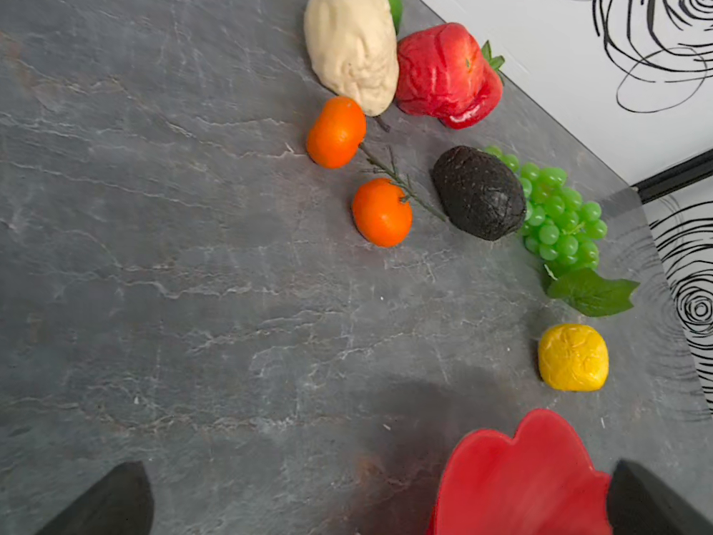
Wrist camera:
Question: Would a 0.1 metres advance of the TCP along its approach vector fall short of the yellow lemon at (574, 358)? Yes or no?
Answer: Yes

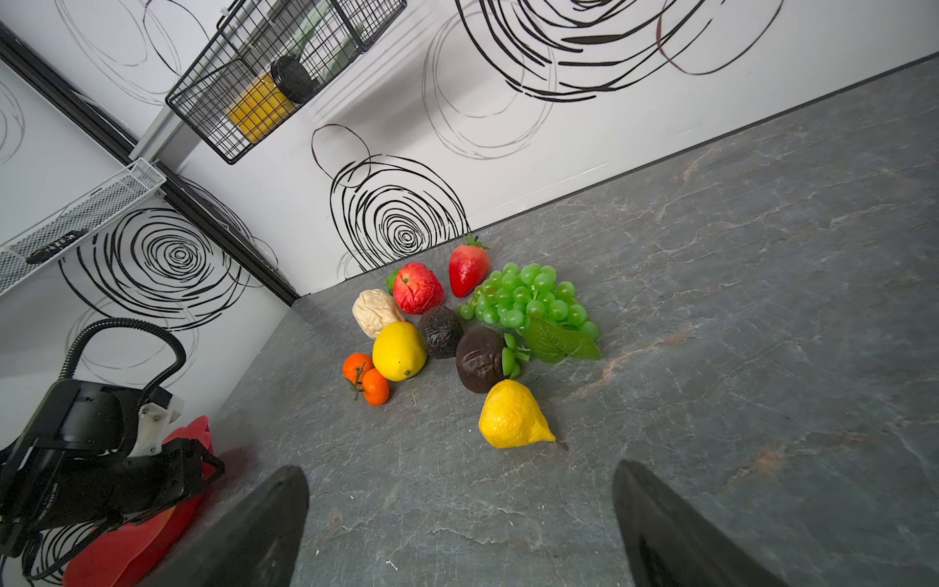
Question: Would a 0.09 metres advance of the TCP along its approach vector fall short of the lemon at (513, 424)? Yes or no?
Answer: Yes

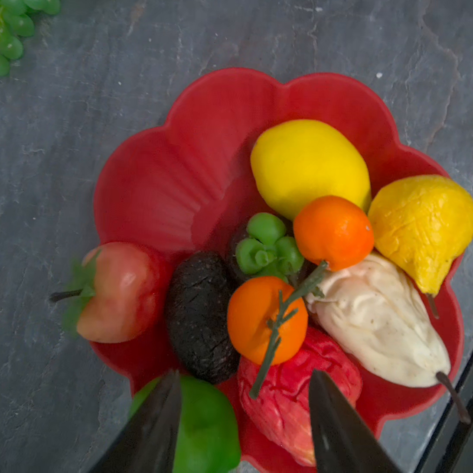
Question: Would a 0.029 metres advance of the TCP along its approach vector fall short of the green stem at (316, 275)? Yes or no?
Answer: Yes

